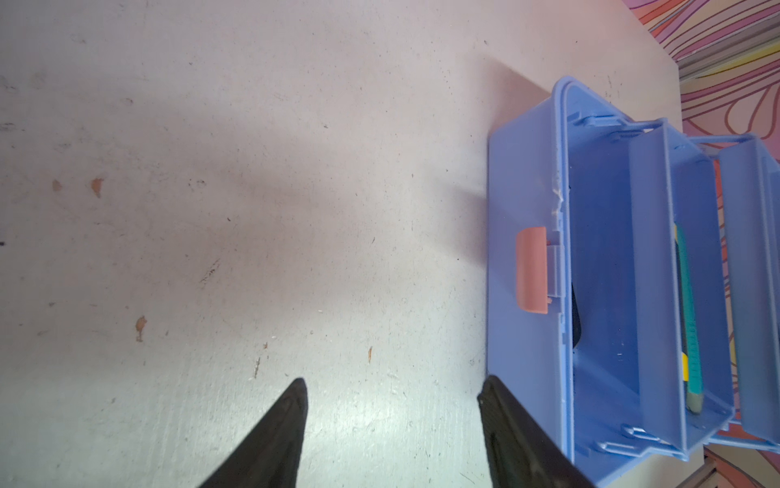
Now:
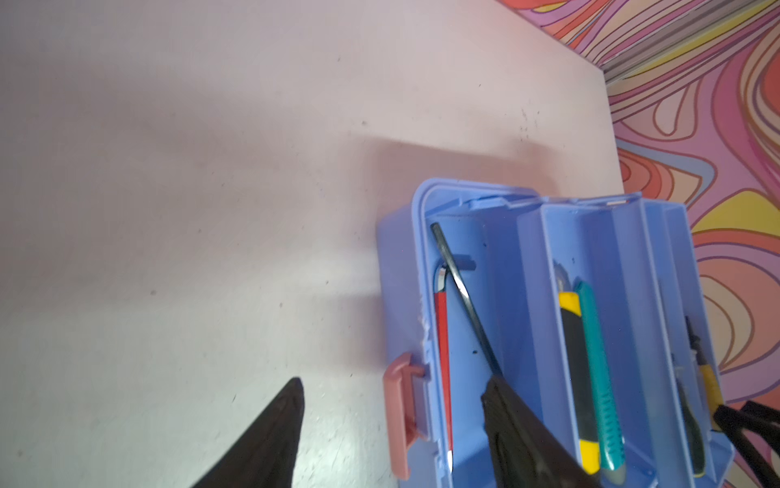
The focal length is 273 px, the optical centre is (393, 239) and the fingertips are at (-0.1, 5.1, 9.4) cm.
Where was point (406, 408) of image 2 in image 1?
[543, 262]
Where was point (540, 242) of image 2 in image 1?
[660, 162]
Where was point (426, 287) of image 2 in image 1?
[562, 165]
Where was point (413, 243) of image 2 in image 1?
[553, 125]
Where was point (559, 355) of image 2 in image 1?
[670, 276]
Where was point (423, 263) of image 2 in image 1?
[562, 143]
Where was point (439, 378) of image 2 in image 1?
[567, 246]
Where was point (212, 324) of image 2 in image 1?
[363, 171]
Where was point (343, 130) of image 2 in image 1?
[470, 42]
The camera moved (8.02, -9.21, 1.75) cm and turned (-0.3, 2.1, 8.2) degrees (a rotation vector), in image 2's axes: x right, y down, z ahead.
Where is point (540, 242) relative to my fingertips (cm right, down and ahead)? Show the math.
Same point in image 1: (660, 162)
Lens distortion: small
Without the rotation = (660, 162) rotated by (0.3, -2.1, -8.2) degrees = (628, 128)
Disparity in y = 128 − 242 = -114 px
Pixels from centre = 128 − 239 = -111 px
Depth = (focal length × move down − pixels from centre × move ahead) / disparity = (273 × (-9.21) − (-111) × 1.75) / (-114) = (-2514.33 − (-194.25)) / (-114) = -2320.08 / (-114) = 20.4 cm
Right of the camera = (x − centre x) × depth / focal length = (540 − 393) × 20.4 / 273 = 11.0 cm
Down from the camera = (y − centre y) × depth / focal length = (242 − 239) × 20.4 / 273 = 0.2 cm
From the fingertips = (right, down, depth) − fingertips = (11.0, 0.2, 20.4) − (-0.1, 5.1, 9.4) = (11.1, -4.9, 11.0) cm
Between the fingers? no
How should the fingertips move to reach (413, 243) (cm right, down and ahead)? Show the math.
Same point in image 1: (553, 125)
Lens distortion: small
Without the rotation = (553, 125) rotated by (0.3, -2.1, -8.2) degrees = (523, 105)
Disparity in y = 105 − 243 = -138 px
Pixels from centre = 105 − 239 = -134 px
Depth = (focal length × move down − pixels from centre × move ahead) / disparity = (273 × (-9.21) − (-134) × 1.75) / (-138) = (-2514.33 − (-234.5)) / (-138) = -2279.83 / (-138) = 16.5 cm
Right of the camera = (x − centre x) × depth / focal length = (413 − 393) × 16.5 / 273 = 1.2 cm
Down from the camera = (y − centre y) × depth / focal length = (243 − 239) × 16.5 / 273 = 0.2 cm
From the fingertips = (right, down, depth) − fingertips = (1.2, 0.2, 16.5) − (-0.1, 5.1, 9.4) = (1.3, -4.9, 7.1) cm
Between the fingers? no
